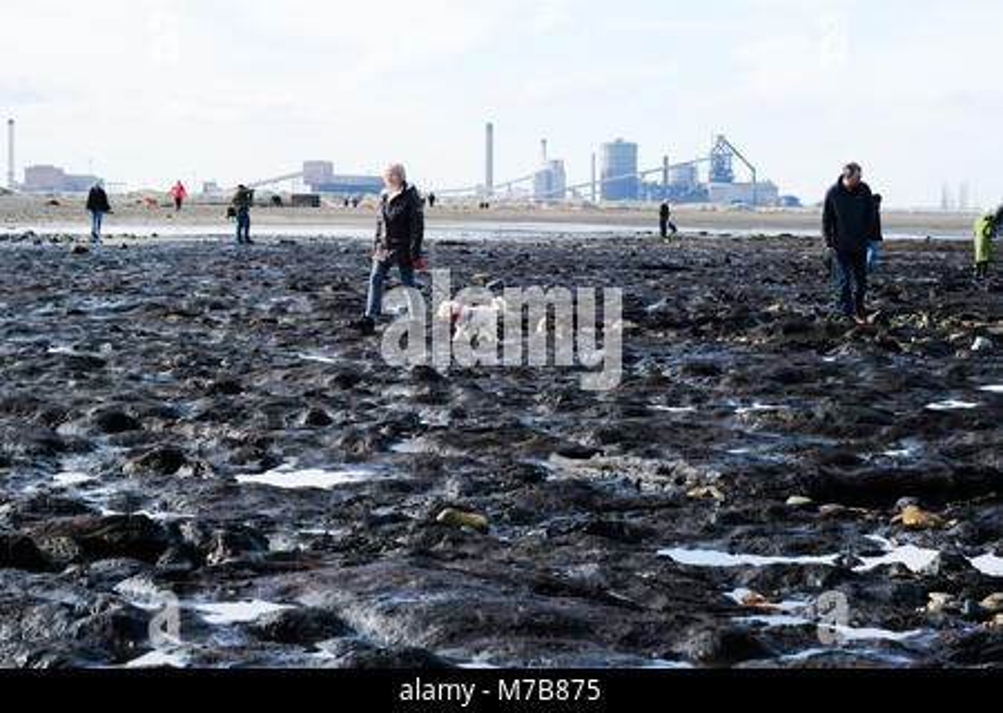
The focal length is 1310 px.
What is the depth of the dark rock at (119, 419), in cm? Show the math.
Endpoints: (92, 422), (139, 422)
Real size ≈ 33.8 cm
Size in the image = 139 - 92 = 47 px
Depth = focal length · real size / size in the image = 1310 · 33.8 / 47 = 942.1 cm
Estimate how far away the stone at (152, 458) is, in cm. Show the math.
Endpoints: (127, 463), (186, 462)
Real size ≈ 36.9 cm
Size in the image = √((186 - 127)² + (463 - 462)²) = 59 px
Depth = focal length · real size / size in the image = 1310 · 36.9 / 59 = 819.3 cm
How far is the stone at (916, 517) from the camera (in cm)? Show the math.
Endpoints: (891, 519), (940, 522)
Real size ≈ 26.4 cm
Size in the image = √((940 - 891)² + (522 - 519)²) = 49 px
Depth = focal length · real size / size in the image = 1310 · 26.4 / 49 = 705.8 cm
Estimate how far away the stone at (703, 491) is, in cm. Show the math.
Endpoints: (687, 491), (723, 494)
Real size ≈ 21.7 cm
Size in the image = √((723 - 687)² + (494 - 491)²) = 36 px
Depth = focal length · real size / size in the image = 1310 · 21.7 / 36 = 789.6 cm
